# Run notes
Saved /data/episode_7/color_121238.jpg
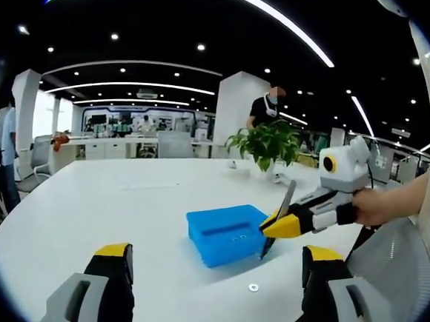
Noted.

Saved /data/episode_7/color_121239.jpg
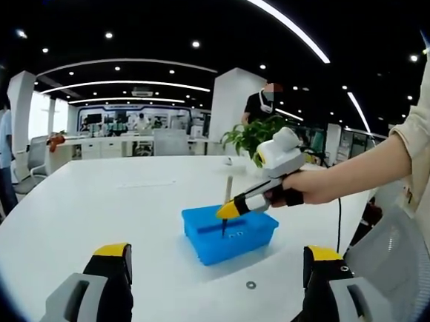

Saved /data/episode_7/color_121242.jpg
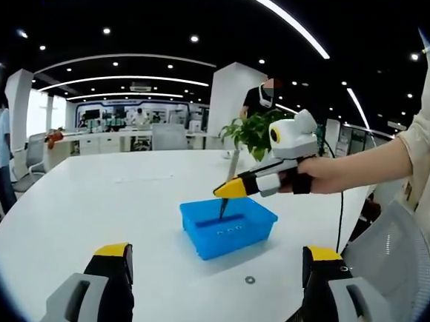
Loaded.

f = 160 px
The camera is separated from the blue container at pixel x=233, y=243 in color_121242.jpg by 239 millimetres.
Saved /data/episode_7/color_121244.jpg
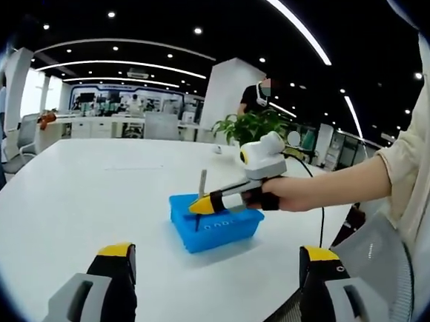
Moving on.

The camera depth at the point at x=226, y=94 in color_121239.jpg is 3124 millimetres.
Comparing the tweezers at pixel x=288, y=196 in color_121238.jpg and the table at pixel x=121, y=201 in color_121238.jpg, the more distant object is the table.
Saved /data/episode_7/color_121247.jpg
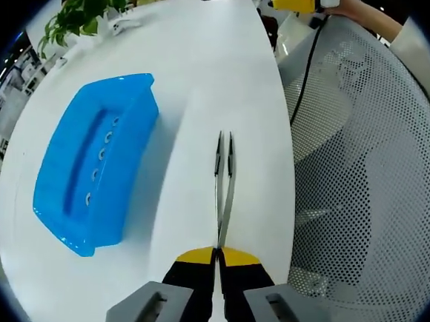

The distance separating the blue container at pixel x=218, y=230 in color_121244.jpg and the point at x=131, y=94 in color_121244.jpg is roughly 5387 millimetres.
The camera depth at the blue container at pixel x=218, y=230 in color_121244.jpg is 238 millimetres.
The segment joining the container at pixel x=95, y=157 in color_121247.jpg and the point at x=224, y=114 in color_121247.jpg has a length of 162 millimetres.
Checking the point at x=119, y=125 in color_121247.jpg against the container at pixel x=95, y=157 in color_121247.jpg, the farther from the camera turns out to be the container at pixel x=95, y=157 in color_121247.jpg.
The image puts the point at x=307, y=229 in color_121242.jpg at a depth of 312 millimetres.
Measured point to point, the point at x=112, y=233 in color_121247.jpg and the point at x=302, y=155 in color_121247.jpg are 219 millimetres apart.
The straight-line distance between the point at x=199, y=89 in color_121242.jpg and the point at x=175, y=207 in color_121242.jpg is 5243 millimetres.
